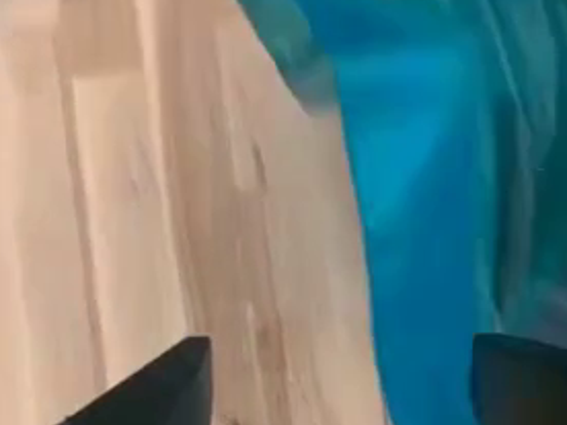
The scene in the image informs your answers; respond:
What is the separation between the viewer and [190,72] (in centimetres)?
39.5

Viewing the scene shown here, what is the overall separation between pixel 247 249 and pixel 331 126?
0.282 ft

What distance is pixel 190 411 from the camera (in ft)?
0.292

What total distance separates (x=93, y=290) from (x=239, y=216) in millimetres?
95

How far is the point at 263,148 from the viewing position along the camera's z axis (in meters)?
0.386

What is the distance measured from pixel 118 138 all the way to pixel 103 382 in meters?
0.143

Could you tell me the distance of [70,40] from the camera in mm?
402

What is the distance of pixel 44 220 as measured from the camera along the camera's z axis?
39.0 centimetres

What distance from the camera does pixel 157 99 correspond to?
39.4 centimetres

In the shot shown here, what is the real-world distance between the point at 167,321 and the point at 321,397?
0.098 meters

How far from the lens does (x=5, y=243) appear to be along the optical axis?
39.0 centimetres

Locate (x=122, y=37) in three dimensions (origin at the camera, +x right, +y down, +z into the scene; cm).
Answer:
(-9.6, -10.4, 40.0)

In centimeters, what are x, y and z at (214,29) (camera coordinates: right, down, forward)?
(-4.1, -10.7, 39.7)

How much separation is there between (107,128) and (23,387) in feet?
0.523

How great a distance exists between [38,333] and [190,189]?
122mm

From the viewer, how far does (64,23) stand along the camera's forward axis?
0.404 metres

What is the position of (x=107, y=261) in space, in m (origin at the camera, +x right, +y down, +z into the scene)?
(-0.102, 0.029, 0.385)

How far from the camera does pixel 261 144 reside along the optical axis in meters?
0.387
